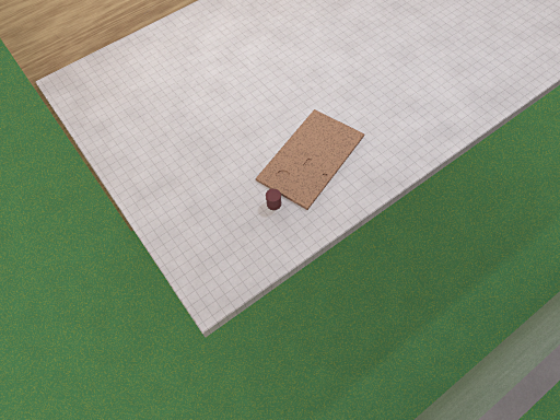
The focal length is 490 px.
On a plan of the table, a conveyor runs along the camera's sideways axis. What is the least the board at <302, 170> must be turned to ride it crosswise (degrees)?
40

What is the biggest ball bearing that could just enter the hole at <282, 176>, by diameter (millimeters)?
29

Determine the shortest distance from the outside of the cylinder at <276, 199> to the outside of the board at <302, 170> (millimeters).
9

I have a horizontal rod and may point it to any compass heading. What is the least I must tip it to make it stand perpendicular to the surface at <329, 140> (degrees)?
90

